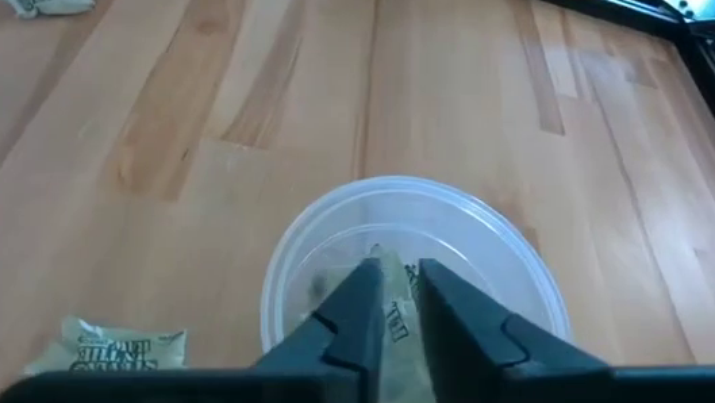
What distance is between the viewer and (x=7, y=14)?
10.99 inches

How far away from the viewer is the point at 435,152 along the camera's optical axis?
0.304 m

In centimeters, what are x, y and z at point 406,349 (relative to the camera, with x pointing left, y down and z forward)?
(-1.6, 4.8, 14.1)

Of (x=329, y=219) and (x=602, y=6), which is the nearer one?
(x=329, y=219)

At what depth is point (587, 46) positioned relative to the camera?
43.7 cm

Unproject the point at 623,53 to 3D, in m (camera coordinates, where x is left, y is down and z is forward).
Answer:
(-0.275, -0.153, 0.447)

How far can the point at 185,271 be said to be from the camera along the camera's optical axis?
0.217 m

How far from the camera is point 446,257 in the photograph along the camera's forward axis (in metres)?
0.189

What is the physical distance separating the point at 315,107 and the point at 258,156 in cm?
5.8

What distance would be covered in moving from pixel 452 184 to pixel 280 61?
5.86 inches

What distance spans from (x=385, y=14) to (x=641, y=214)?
0.852 feet

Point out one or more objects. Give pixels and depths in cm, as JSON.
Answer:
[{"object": "packet", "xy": [395, 321], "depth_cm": 14.6}]

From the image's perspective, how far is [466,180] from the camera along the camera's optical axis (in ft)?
0.971

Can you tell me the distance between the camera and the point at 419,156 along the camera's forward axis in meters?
0.297

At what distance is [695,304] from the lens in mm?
284

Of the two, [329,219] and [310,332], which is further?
[329,219]

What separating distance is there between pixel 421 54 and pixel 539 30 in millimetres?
154

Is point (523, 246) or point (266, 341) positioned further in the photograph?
point (523, 246)
